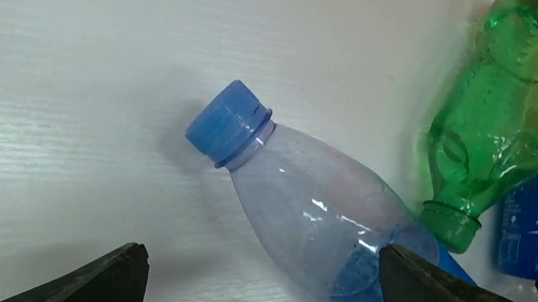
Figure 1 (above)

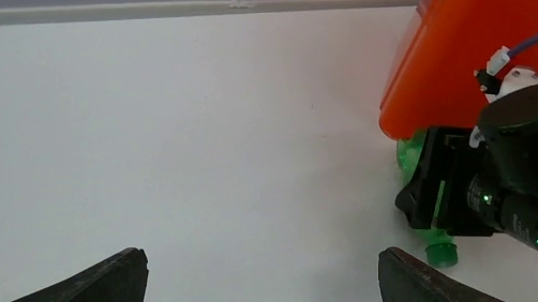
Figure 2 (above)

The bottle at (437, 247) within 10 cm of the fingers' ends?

No.

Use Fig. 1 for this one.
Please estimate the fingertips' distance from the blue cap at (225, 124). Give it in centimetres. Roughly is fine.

5

